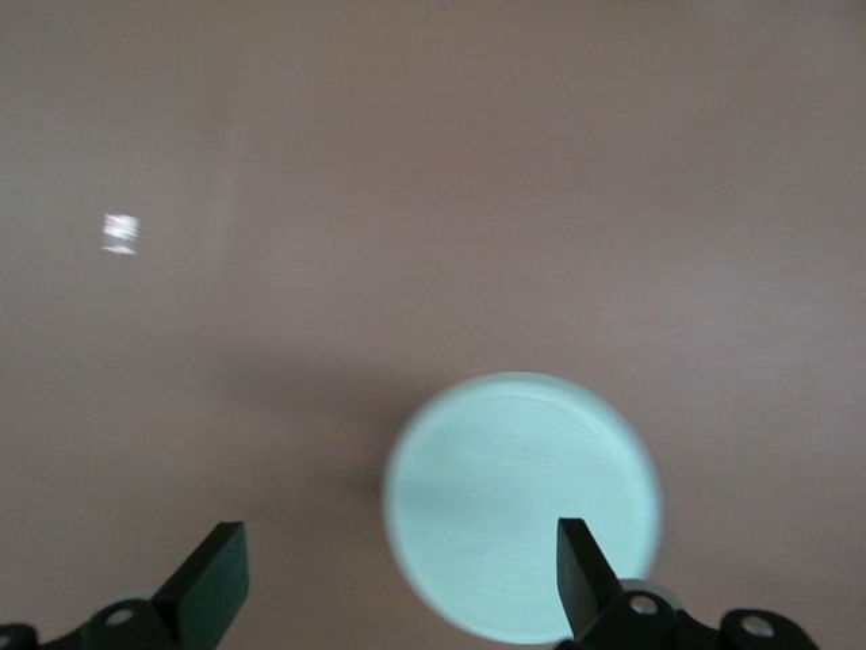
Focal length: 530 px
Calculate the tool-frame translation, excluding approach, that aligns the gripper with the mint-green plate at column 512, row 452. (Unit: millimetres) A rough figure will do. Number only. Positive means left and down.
[-58, 31]
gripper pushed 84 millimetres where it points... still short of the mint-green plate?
yes
